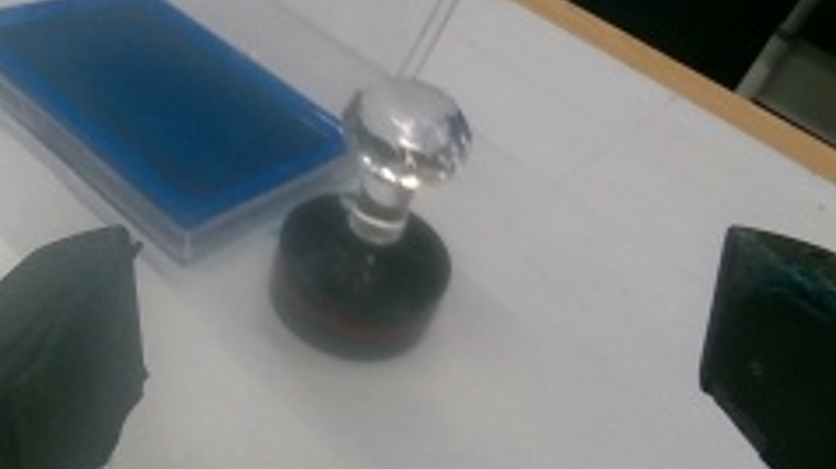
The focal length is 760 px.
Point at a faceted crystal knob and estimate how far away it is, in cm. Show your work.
Position in the image: (407, 131)
Edge pixels: (361, 164), (466, 157)
Span in the image = sqrt((466 - 361)^2 + (164 - 157)^2) = 105 px
Physical span ≈ 2.7 cm
Depth = focal length * physical span / span in the image = 760 * 2.7 / 105 = 19.5 cm
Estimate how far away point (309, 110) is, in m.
0.288
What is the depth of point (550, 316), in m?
0.260
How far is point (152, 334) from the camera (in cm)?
21.3
